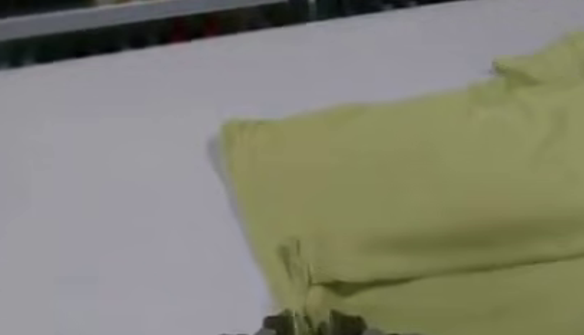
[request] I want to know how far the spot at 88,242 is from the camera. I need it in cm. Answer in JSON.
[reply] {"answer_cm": 31.2}
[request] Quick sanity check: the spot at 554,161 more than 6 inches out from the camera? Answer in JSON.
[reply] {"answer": true}
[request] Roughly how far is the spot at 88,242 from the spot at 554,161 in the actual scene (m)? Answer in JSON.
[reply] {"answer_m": 0.335}
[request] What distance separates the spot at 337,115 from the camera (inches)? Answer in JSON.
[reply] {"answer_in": 16.6}
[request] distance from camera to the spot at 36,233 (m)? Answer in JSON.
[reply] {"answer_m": 0.321}
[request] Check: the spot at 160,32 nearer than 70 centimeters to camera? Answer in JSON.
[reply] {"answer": false}
